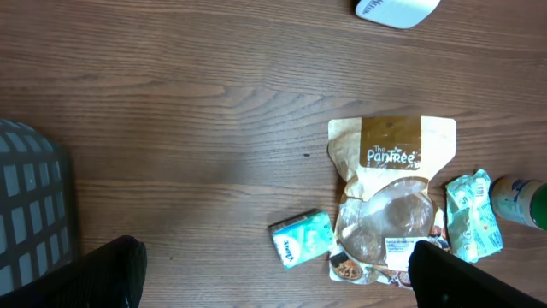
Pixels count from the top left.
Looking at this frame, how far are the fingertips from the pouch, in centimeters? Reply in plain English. The fingertips are 29.6 centimetres from the pouch.
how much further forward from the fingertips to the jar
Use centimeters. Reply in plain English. Around 24.5 centimetres to go.
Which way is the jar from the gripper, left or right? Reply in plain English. Going by the photo, right.
